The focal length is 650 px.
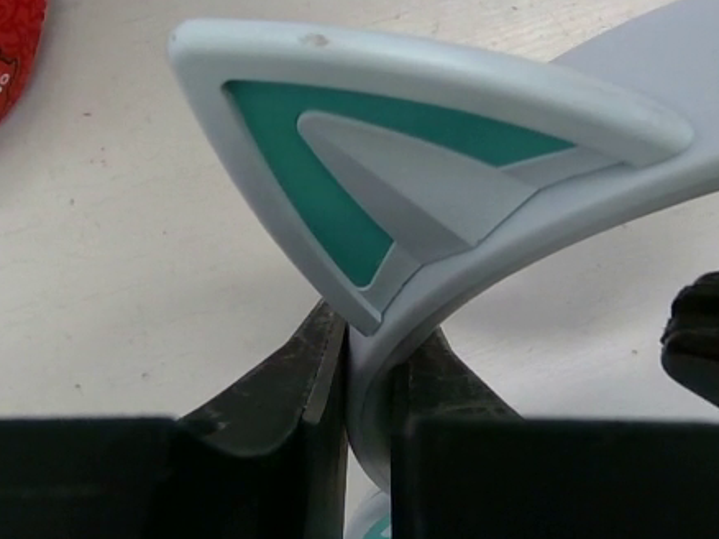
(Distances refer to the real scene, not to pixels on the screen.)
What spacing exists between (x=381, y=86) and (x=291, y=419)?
0.133ft

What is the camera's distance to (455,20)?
0.31 metres

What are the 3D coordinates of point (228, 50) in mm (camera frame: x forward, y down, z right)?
(61, -21, -12)

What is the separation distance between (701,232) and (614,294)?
0.06 m

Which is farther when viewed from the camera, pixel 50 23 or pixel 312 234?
pixel 50 23

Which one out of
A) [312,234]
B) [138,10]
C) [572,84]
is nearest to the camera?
[572,84]

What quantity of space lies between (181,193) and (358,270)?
9.87 inches

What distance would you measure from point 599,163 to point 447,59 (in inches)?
0.84

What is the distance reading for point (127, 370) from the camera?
33.5cm

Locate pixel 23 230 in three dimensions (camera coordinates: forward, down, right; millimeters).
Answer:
(325, -19, -164)

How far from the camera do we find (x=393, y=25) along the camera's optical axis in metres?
0.31

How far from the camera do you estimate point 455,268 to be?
8.3 centimetres

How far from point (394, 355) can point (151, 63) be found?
0.862 feet

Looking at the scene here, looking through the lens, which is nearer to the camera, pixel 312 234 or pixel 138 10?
pixel 312 234

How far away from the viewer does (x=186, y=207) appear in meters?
0.32

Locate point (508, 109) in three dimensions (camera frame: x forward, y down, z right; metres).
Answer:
(0.062, -0.016, 0.015)

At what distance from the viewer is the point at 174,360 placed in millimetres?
333

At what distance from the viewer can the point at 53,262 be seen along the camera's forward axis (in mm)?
327

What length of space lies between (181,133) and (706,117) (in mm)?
286

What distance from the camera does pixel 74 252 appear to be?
1.071 ft

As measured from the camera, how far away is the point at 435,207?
0.08m

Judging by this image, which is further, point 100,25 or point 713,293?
point 100,25

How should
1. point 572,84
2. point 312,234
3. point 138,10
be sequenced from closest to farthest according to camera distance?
point 572,84
point 312,234
point 138,10
